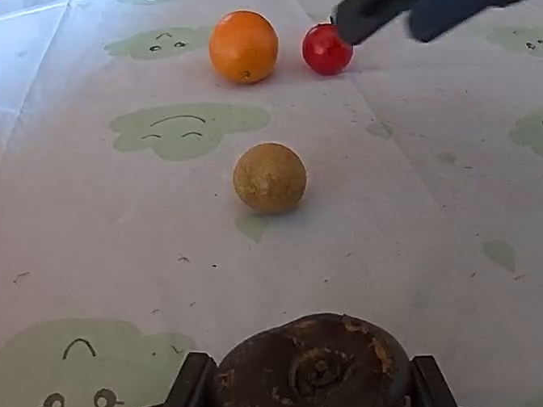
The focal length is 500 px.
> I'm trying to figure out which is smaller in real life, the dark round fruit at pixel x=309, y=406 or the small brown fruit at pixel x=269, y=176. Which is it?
the small brown fruit
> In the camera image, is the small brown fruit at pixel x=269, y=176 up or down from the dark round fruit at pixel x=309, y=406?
up
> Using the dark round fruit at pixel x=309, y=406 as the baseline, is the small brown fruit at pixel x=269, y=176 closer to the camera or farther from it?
farther
